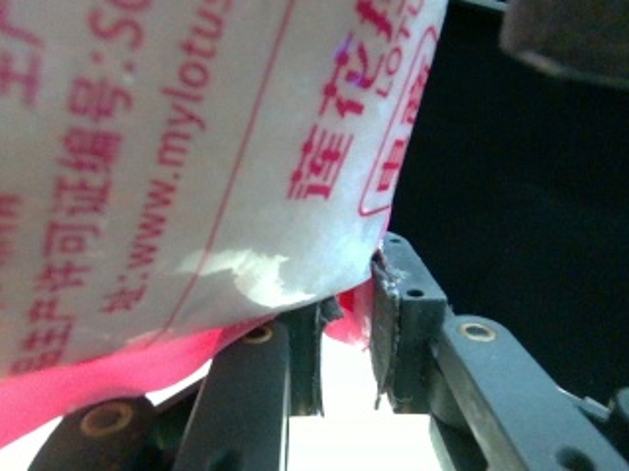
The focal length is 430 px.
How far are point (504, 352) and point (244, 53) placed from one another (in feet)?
0.19

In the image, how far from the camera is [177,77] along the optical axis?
42 millimetres

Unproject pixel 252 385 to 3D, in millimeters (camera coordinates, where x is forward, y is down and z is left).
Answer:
(60, 21, 9)

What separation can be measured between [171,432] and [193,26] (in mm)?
54

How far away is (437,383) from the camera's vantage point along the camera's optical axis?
0.247ft

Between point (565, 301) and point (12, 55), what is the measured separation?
31.7 centimetres

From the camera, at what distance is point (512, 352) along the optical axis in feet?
0.22

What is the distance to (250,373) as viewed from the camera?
0.06 metres

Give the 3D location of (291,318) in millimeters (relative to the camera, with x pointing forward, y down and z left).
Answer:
(78, 15, 4)

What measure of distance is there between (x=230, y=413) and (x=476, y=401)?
0.03 meters

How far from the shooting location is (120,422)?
5.6 centimetres

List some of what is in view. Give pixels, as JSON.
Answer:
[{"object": "plastic bag", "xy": [114, 167]}]

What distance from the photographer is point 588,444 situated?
0.05 meters

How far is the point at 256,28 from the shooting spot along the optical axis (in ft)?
0.14

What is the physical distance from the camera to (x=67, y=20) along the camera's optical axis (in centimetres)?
3.5
